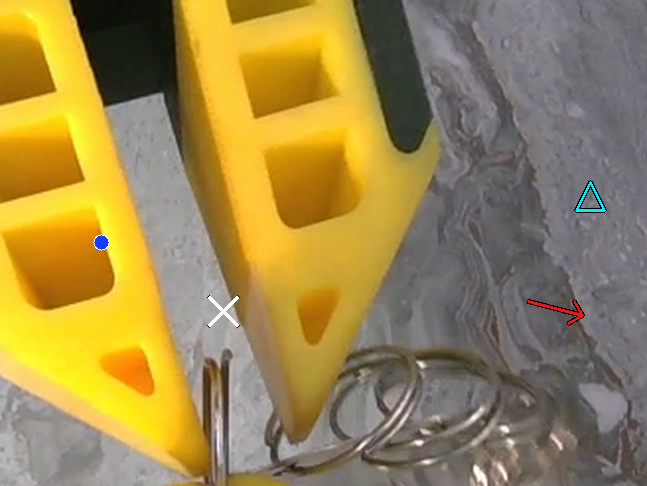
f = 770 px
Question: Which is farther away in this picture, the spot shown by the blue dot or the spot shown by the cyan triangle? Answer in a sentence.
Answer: That's the spot shown by the cyan triangle.

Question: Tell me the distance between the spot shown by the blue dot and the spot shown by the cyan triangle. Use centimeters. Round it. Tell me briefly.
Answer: approx 36 centimetres

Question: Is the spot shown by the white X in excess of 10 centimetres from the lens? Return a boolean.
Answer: True

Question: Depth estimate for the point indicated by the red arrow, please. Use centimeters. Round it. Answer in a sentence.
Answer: It's roughly 36 centimetres from the lens.

